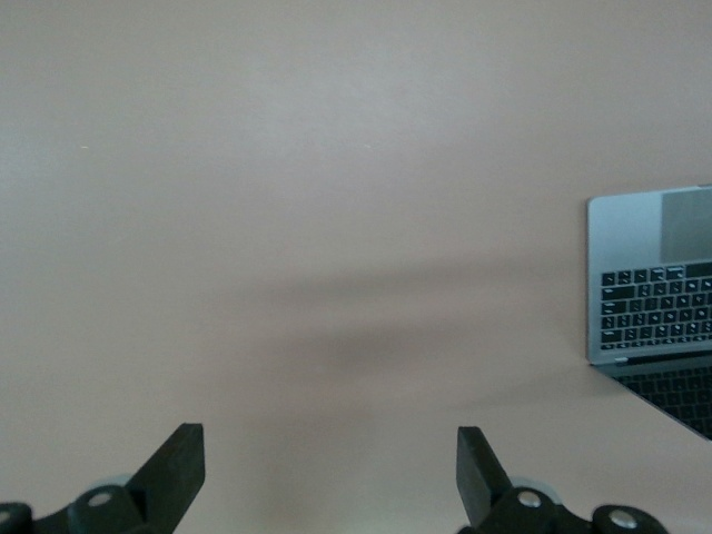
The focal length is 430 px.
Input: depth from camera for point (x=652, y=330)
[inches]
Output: The camera sees point (x=652, y=330) at a depth of 20.8 in.
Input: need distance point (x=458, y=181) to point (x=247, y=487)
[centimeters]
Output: As the crow flies, point (x=458, y=181) to point (x=247, y=487) is 49.0 cm.
